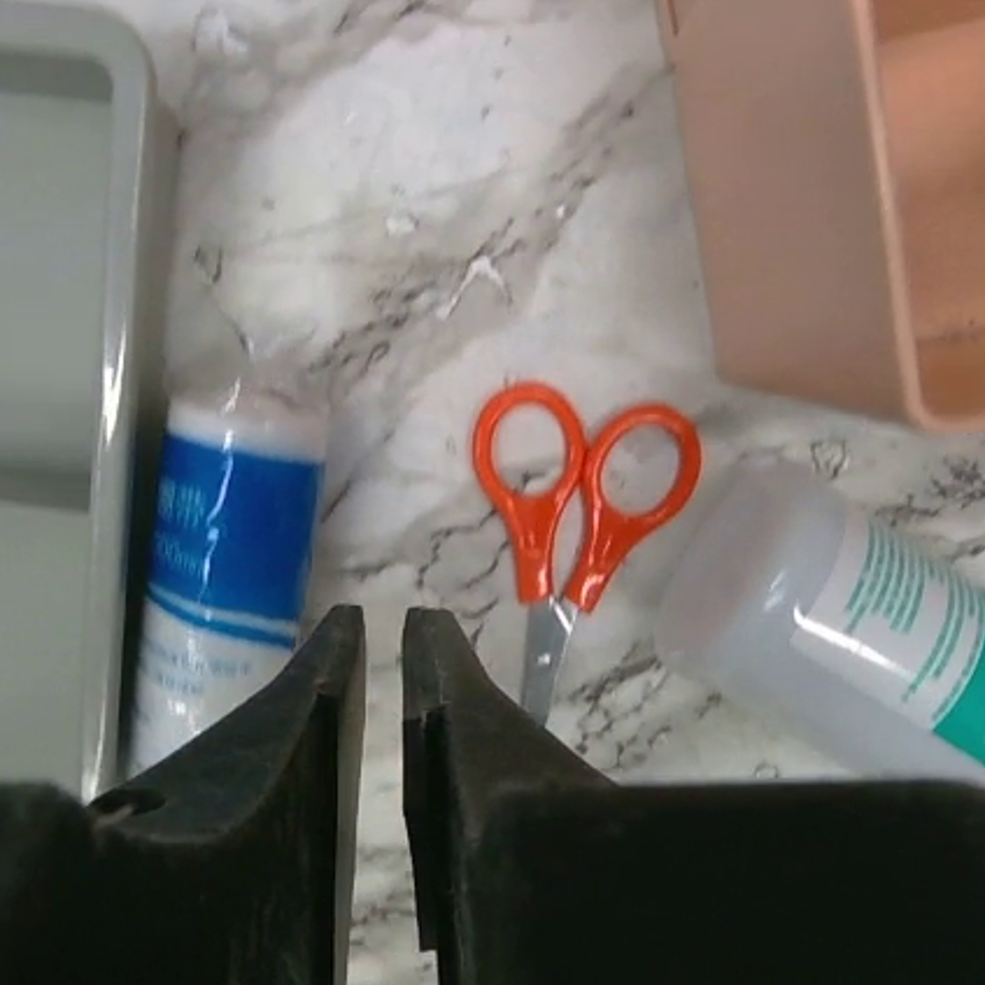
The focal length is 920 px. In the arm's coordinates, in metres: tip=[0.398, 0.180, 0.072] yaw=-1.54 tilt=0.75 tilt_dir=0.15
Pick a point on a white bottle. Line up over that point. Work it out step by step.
White bottle: at (804, 611)
Spot straight below the gripper: (419, 561)
Offset right in the image ≈ 0.069 m
Offset up in the image ≈ 0.001 m
Image right, in the arm's axes = (cos(yaw), sin(yaw)) = (cos(-1.54), sin(-1.54)) = (0.031, -1.000)
Image up, in the arm's axes = (-sin(yaw), cos(yaw)) = (1.000, 0.031)
Move = offset right · image right + offset up · image up = 0.069 · (0.031, -1.000) + 0.001 · (1.000, 0.031) = (0.003, -0.069) m
Goal = tip + move = (0.398, 0.180) + (0.003, -0.069) = (0.401, 0.111) m
Distance to move = √(0.003² + (-0.069)²) = 0.069 m
Lined up already (within 0.02 m)? 0.069 ≥ 0.02, so no
